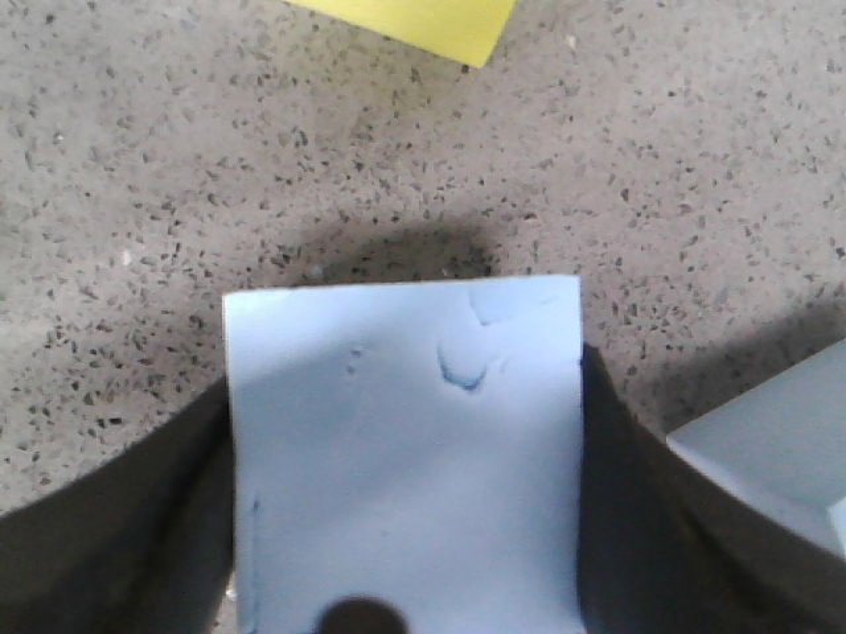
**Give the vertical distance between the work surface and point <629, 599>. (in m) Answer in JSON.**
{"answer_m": 0.078}

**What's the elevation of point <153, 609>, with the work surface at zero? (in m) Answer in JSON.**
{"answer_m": 0.083}

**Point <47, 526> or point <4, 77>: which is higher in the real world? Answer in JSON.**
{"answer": "point <47, 526>"}

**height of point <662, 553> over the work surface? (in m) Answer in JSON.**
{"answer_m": 0.085}

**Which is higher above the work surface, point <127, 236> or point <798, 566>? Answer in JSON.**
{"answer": "point <798, 566>"}

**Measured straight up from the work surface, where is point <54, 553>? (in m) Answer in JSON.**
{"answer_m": 0.096}

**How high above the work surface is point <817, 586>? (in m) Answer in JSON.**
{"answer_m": 0.104}

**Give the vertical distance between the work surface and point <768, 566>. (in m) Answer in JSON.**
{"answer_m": 0.100}

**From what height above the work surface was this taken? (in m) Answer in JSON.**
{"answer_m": 0.165}

